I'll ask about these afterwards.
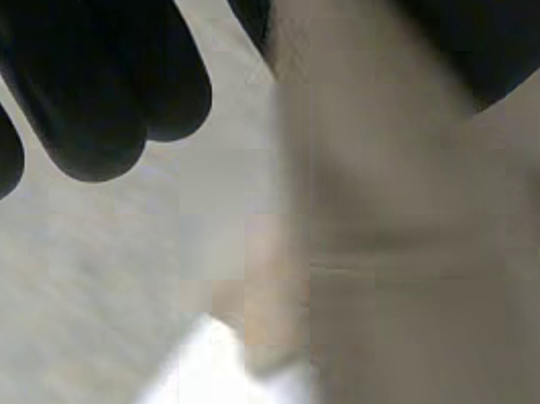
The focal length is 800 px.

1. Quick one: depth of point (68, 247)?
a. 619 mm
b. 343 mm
a
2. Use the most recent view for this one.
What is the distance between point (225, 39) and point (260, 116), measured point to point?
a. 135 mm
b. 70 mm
b
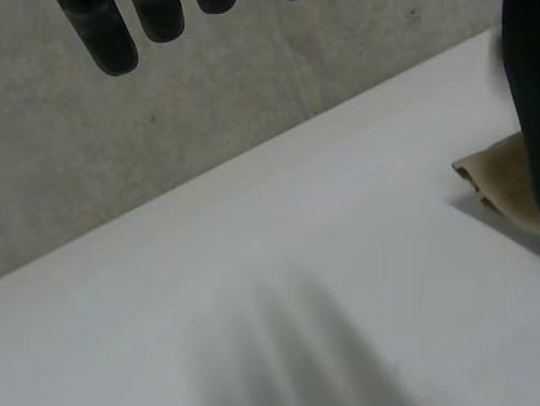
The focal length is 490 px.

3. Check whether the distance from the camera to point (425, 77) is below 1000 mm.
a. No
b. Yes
b
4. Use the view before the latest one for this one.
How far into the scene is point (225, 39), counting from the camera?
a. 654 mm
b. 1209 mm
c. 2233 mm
a
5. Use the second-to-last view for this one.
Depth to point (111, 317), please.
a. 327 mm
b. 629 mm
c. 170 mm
b
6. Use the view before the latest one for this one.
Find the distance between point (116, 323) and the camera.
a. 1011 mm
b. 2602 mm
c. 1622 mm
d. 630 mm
d
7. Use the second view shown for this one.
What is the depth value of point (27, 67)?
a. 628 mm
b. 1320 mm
a
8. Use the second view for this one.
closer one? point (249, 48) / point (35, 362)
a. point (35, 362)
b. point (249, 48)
a
